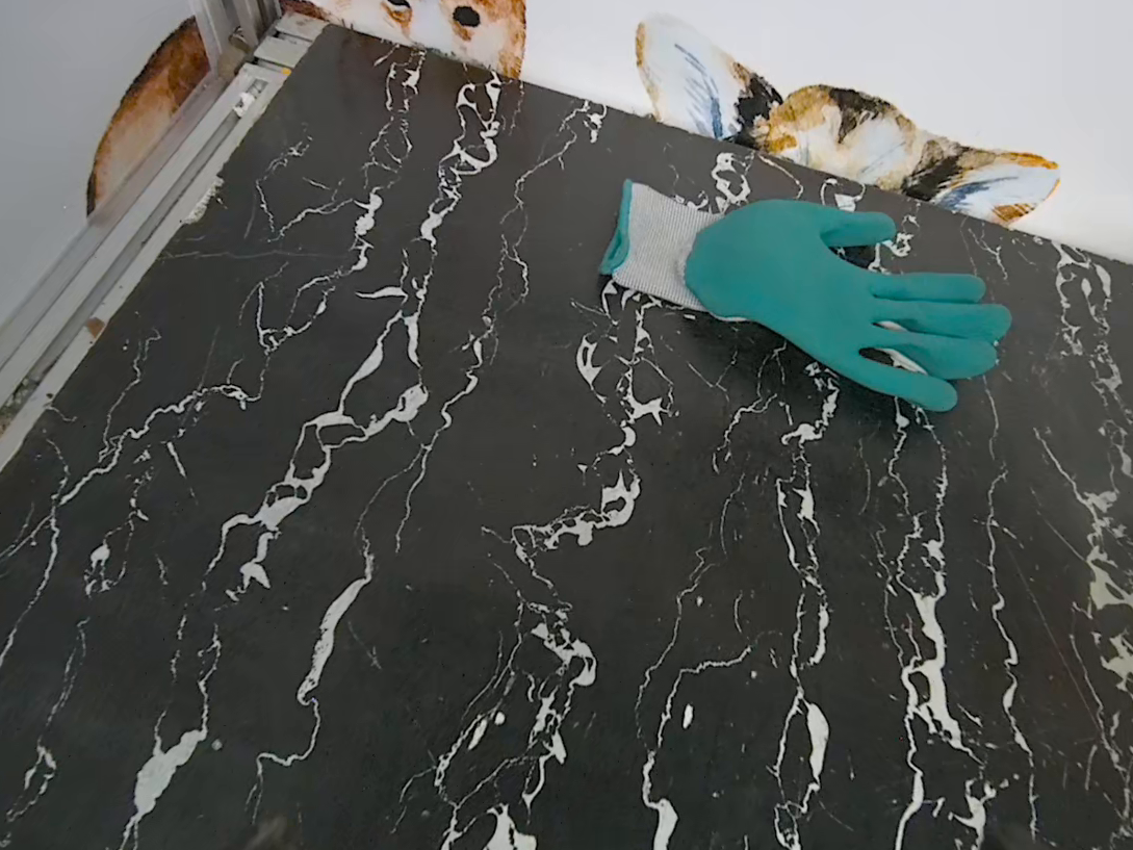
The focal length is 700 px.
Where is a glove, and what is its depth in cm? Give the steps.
Location: (762, 271)
Edges: (715, 221), (997, 361)
Size in pixels = √((997 − 715)² + (361 − 221)²) = 315 px
True size ≈ 16.7 cm
Distance from the camera = focal length × true size / size in pixels = 700 × 16.7 / 315 = 37.1 cm
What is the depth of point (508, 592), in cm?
29.1
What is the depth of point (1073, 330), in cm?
43.2
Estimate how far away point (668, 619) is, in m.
0.297
